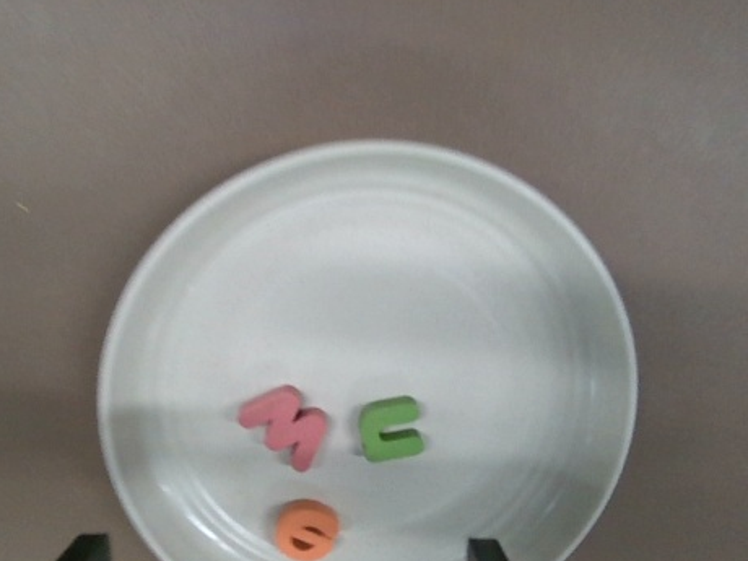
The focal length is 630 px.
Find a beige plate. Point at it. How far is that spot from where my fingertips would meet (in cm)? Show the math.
Where the fingertips would meet: at (294, 555), depth ≈ 16.4 cm
Beige plate: at (365, 226), depth ≈ 23.3 cm
Ahead = object depth - fingertip depth = 23.3 - 16.4 = 6.9 cm
Right of the fingertips ≈ 2.2 cm
Down from the fingertips ≈ -9.6 cm
Straight-line distance = √(ahead² + right² + down²) = √(6.9² + 2.2² + (-9.6)²) = 12.0 cm
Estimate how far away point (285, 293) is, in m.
0.239
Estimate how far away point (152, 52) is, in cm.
22.1
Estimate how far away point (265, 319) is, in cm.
24.2
